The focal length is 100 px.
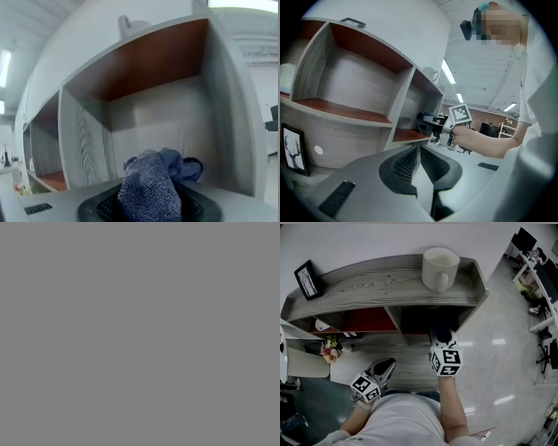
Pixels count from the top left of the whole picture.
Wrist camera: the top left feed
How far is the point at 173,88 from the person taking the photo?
216 millimetres

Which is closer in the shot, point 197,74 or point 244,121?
point 244,121

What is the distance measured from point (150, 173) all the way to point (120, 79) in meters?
0.172

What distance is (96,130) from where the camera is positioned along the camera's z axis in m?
0.229

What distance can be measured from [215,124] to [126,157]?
0.698 feet

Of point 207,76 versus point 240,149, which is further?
point 207,76

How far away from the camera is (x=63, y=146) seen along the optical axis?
154 millimetres

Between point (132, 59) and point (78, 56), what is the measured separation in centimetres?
45.7

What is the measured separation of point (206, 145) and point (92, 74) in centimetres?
24.4

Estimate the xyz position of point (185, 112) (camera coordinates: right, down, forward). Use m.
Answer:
(0.093, 0.001, 0.195)

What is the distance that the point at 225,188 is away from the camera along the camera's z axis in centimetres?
10.4

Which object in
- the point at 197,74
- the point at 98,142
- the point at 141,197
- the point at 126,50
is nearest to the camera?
the point at 141,197

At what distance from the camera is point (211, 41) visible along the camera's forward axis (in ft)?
0.300

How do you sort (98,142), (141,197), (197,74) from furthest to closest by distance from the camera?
(98,142) → (197,74) → (141,197)

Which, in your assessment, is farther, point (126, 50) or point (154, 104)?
point (154, 104)

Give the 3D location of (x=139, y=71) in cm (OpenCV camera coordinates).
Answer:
(0.0, -7.0, 18.1)

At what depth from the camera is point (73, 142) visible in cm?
17.4

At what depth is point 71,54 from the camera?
1.668 feet

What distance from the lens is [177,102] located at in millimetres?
206

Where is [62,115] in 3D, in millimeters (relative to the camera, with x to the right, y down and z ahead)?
(-140, 5, 168)

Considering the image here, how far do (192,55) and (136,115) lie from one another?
0.555 feet

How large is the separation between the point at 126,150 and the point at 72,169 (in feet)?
0.422

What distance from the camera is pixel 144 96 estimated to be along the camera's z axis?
9.66 inches
